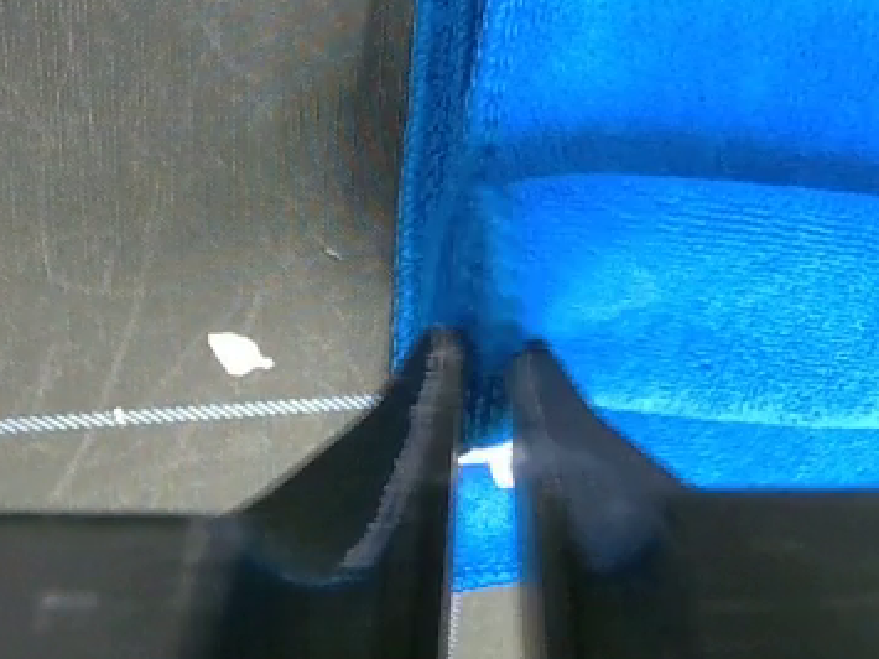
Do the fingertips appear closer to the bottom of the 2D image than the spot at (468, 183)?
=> Yes.
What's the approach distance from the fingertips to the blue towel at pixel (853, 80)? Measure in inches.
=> ~2.2in.
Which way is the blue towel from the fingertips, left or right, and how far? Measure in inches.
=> Right 2.7in.
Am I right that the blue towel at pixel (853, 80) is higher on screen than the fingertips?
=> Yes.
